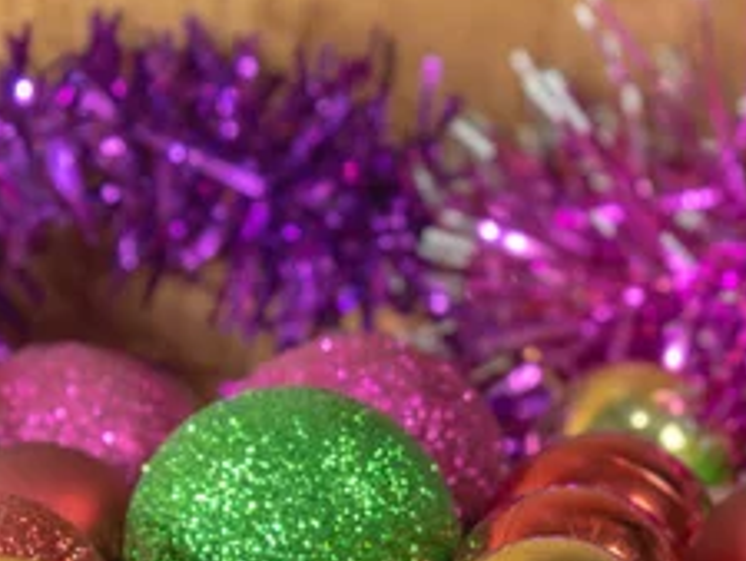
Point (104, 74) appears at a camera distance of five hundred ninety-seven millimetres.
Along the camera's viewing axis, the glittery ball seen at (290, 512) is four hundred sixty-six millimetres out.
Along the camera's viewing axis, point (545, 240) is six hundred one millimetres out.
Measured from the camera, point (223, 194) is five hundred ninety-nine millimetres away.
The distance from the camera to point (435, 131) is six hundred twenty-two millimetres.
A string stretched from the glittery ball seen at (290, 512) to point (104, 74) would measure one hundred fifty-six millimetres.
Between point (223, 194) and point (435, 131), the distance is forty-three millimetres.
